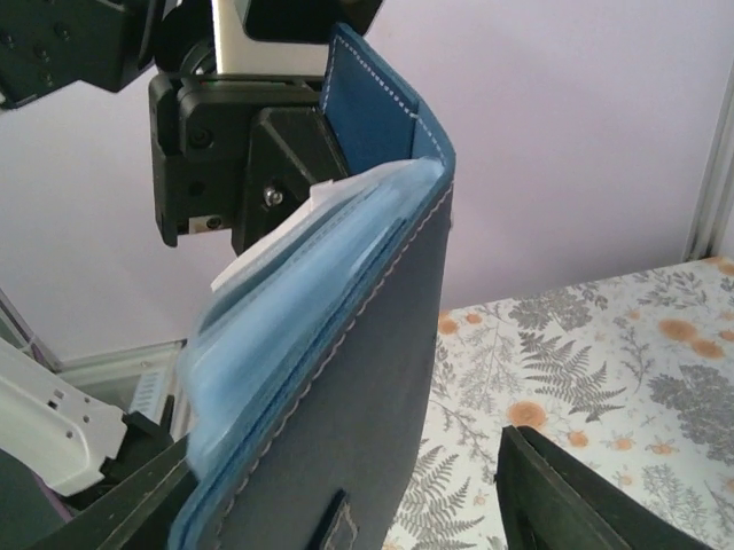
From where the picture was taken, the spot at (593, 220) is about 0.708 m away.
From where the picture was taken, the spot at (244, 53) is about 0.165 m away.
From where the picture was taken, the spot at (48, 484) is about 0.382 m away.
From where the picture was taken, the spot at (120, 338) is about 0.734 m away.
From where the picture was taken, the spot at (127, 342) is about 0.739 m away.
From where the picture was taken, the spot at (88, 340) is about 0.731 m away.
